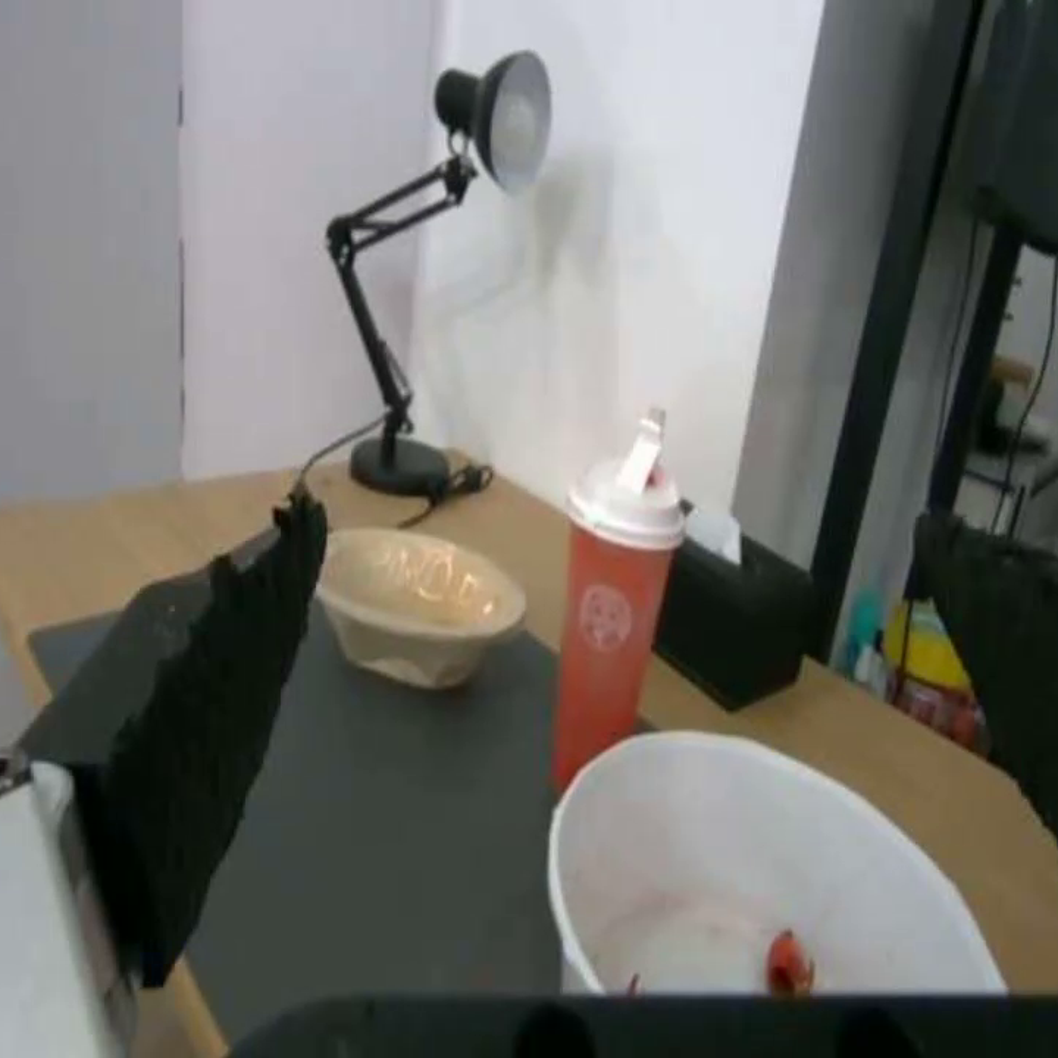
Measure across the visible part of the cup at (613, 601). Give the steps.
Physical size ≈ 6.8 cm
Edges: (567, 599), (661, 604)
Size in the image = √((661 - 567)² + (604 - 599)²) = 94 px
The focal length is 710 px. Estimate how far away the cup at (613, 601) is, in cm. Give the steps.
Depth = focal length × physical size / size in the image = 710 × 6.8 / 94 = 51.4 cm
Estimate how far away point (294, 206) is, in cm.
124.2
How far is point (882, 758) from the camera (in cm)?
68.9
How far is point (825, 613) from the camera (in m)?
0.973
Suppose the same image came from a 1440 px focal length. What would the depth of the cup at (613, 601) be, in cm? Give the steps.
Depth = focal length × physical size / size in the image = 1440 × 6.8 / 94 = 104.2 cm
